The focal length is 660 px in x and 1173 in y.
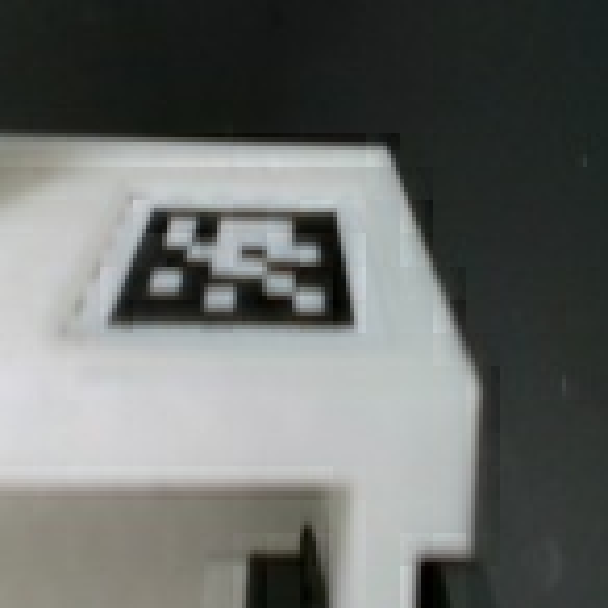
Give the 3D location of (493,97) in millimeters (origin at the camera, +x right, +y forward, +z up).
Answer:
(38, 131, 23)

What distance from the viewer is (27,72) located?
0.134 metres

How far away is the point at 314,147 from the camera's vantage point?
13.4 centimetres

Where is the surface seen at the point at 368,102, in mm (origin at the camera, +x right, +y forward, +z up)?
(13, 132, 23)

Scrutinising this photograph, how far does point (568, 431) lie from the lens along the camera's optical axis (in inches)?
5.69

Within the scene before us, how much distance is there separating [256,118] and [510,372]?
0.063 meters

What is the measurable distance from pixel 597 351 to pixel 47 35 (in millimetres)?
120

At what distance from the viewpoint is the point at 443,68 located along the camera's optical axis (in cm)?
13.0

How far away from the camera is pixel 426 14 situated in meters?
0.128

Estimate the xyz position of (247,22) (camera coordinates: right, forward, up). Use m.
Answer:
(-0.011, 0.130, 0.032)

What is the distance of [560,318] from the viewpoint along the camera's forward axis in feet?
0.457

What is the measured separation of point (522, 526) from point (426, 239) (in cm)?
4.5

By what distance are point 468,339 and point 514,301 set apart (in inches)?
0.41

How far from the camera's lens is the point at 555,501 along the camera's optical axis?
0.486 ft

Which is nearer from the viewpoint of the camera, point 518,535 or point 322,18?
point 322,18

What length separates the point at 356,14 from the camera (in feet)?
0.422

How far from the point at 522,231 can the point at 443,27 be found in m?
0.029

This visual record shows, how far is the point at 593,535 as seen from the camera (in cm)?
14.9
